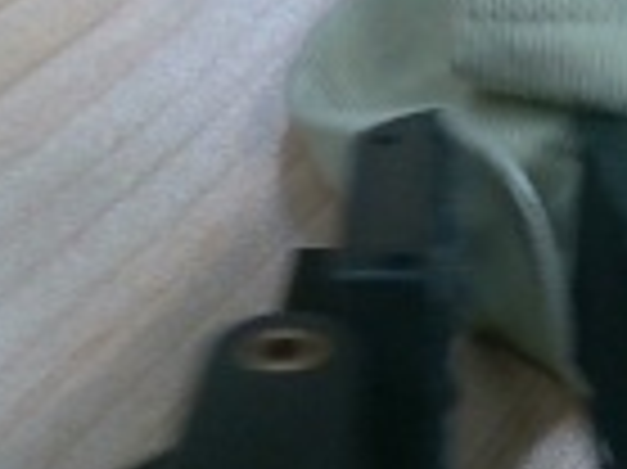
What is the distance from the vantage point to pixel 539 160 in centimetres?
9.3

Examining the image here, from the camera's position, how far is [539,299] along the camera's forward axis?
0.091 m

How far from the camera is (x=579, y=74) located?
8.8cm

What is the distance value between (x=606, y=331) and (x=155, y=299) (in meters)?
0.050

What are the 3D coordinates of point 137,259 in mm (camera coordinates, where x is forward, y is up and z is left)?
(110, -3, 19)

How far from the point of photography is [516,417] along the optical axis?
10.4 cm

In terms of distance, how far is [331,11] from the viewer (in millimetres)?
121

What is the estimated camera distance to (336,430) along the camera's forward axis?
63mm

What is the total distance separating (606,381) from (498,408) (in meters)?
0.023

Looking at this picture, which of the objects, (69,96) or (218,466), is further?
(69,96)

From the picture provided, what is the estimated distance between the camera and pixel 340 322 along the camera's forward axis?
0.073 m

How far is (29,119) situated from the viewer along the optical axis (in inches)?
4.53

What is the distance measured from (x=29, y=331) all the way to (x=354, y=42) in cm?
4.6

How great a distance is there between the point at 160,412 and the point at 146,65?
41 millimetres

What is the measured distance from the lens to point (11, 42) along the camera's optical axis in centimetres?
11.8

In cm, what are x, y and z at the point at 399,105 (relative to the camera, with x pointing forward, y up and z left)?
(9.9, 1.3, -0.9)

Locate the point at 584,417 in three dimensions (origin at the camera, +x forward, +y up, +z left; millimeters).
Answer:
(105, -20, -29)

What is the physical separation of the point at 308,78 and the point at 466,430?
0.043 m

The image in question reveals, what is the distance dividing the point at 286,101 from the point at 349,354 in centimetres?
5.3
